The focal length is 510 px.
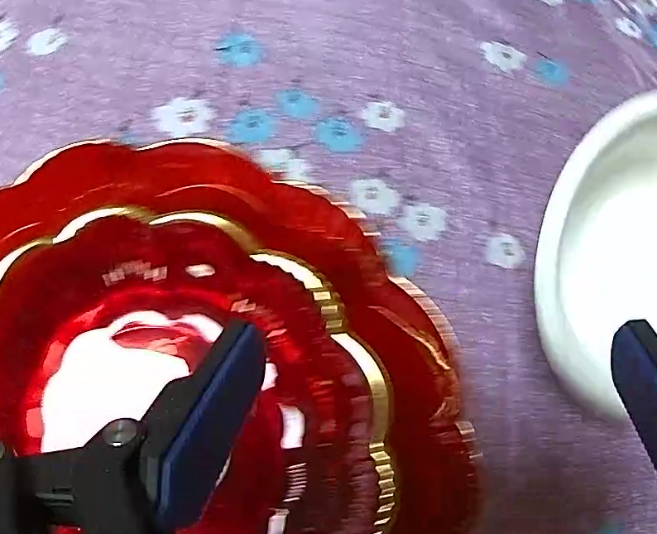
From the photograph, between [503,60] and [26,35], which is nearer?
[26,35]

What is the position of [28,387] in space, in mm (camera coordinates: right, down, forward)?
(-117, 50, 167)

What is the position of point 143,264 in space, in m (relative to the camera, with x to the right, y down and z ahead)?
(-0.068, 0.001, 0.179)

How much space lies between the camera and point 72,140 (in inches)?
8.21

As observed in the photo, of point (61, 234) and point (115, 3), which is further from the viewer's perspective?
point (115, 3)

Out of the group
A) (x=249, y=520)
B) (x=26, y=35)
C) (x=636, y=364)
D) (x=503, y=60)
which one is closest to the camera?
(x=636, y=364)

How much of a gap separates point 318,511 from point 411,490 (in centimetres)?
3.2

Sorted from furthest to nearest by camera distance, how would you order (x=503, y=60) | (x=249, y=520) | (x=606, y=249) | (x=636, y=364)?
(x=503, y=60)
(x=606, y=249)
(x=249, y=520)
(x=636, y=364)

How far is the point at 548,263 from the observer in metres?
0.163

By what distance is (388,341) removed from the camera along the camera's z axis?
16.7cm

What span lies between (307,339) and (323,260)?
1.10 inches

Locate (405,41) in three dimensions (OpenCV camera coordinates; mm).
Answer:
(39, -121, 254)

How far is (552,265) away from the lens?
16.2 cm

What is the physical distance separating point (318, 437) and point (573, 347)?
0.094 meters

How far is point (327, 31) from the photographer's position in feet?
0.820

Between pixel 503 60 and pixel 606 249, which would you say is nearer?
pixel 606 249

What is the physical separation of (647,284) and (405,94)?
0.149m

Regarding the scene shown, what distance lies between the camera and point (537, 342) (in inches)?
8.22

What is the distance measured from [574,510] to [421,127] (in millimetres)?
194

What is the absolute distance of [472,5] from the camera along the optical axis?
10.79 inches

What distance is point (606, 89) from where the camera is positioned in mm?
264

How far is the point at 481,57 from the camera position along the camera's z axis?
258mm

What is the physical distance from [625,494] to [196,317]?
0.651 ft
